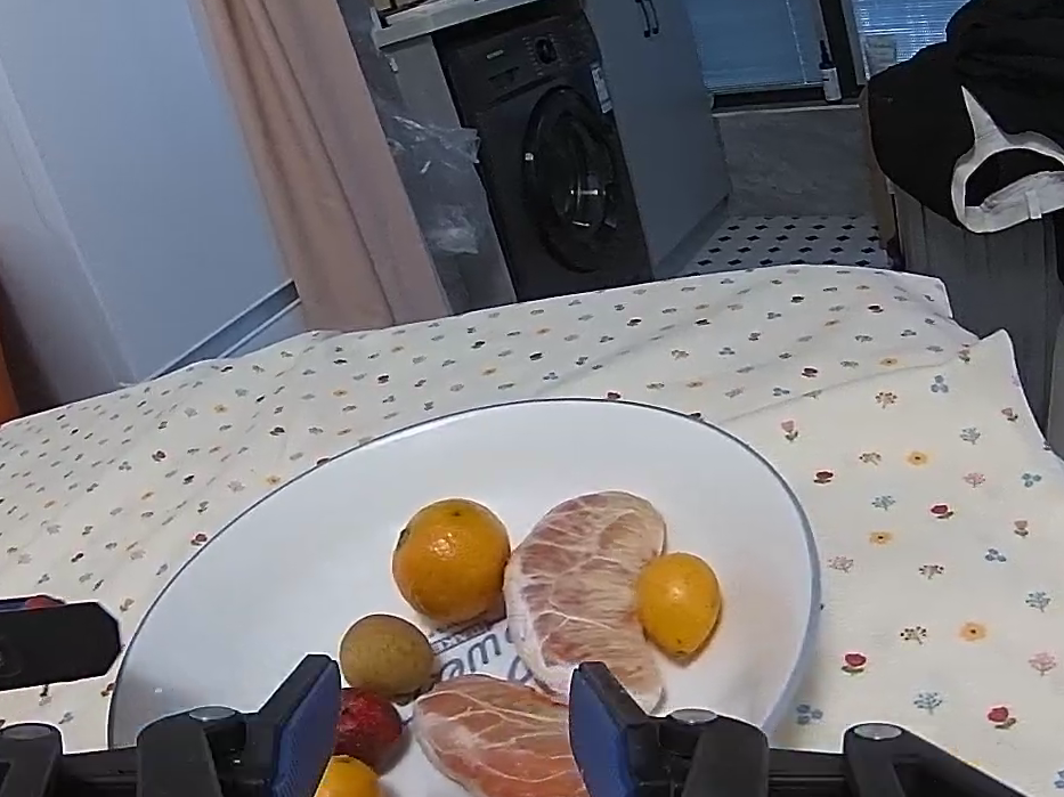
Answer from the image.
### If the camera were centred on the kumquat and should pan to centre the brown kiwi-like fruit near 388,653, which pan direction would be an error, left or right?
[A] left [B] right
B

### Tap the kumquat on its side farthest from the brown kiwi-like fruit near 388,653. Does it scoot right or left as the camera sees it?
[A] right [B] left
B

